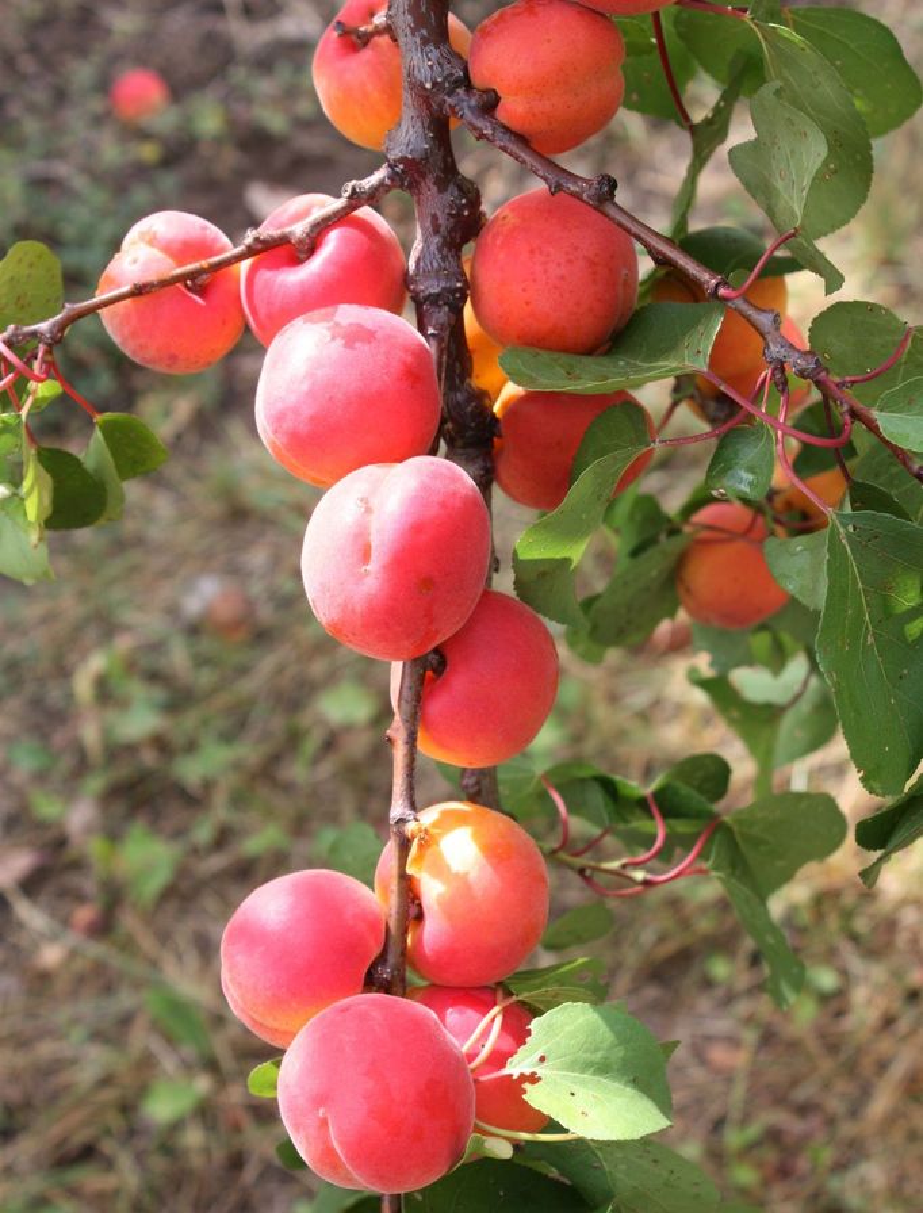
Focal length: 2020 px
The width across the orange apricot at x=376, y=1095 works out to 4.7 centimetres.
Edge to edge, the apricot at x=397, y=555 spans 4.4 centimetres.
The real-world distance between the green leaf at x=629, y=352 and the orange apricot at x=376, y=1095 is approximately 19.9 centimetres.
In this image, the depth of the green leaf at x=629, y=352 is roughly 52.5 centimetres.
